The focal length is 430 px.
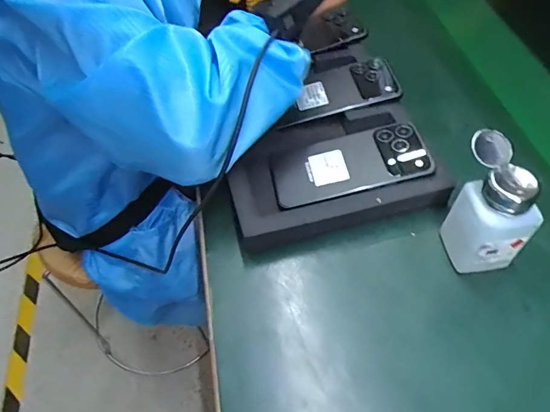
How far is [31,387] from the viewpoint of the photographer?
1.018 metres

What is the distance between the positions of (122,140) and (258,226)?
20.0cm

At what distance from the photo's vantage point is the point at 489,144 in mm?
346

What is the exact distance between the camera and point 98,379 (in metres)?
1.011

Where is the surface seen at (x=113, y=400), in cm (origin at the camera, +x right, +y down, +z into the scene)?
(-37.9, 45.9, 100.6)

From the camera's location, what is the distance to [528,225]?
13.43 inches

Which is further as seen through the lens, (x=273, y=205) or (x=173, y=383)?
(x=173, y=383)

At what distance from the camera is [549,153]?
481 mm

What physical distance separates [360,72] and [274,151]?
0.148m

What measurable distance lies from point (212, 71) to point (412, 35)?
341 mm

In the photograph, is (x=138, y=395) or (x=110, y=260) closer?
(x=110, y=260)

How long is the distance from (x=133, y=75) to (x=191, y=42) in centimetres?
5.7

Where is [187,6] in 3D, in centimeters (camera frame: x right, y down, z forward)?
(-9.6, -21.9, 46.9)

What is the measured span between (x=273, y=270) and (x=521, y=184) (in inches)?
8.60

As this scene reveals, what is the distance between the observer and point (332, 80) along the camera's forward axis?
1.663 ft

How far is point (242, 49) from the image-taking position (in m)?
0.385

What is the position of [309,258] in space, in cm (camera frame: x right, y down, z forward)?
(3.3, 5.0, 40.8)

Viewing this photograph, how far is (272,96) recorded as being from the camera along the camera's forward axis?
403 millimetres

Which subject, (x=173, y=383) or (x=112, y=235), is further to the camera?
(x=173, y=383)

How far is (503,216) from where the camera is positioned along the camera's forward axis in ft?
1.118

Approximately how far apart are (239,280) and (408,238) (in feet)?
0.560

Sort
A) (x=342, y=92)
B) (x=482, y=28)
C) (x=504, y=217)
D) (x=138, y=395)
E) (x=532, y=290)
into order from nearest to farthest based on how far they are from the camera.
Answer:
(x=504, y=217) < (x=532, y=290) < (x=342, y=92) < (x=482, y=28) < (x=138, y=395)

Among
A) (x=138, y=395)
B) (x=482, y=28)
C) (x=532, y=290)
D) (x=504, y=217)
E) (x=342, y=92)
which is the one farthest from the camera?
(x=138, y=395)
